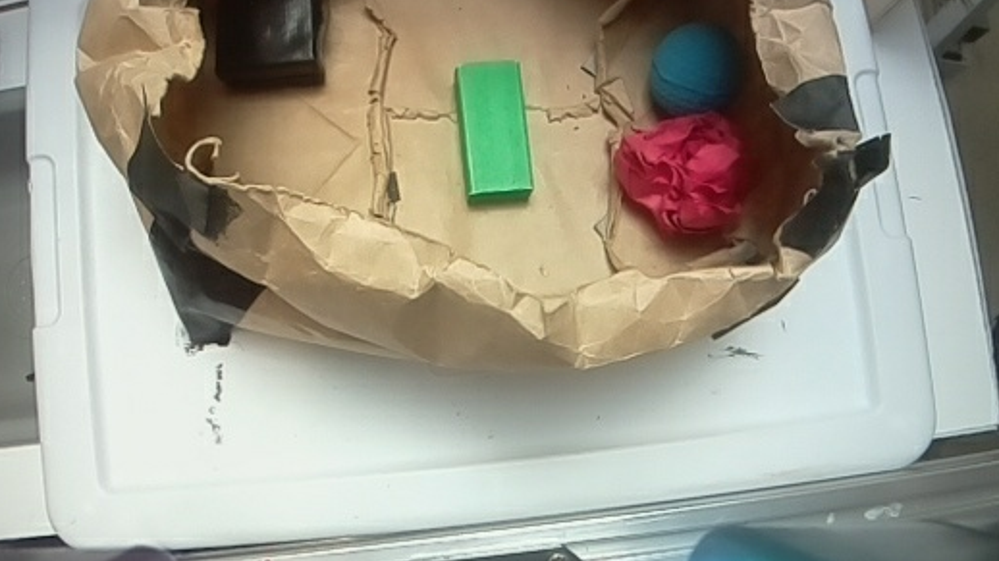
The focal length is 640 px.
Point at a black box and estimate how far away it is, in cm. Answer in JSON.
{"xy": [270, 27], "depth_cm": 28.2}
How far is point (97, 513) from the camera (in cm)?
28.8
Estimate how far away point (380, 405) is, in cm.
28.5
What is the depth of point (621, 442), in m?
0.278
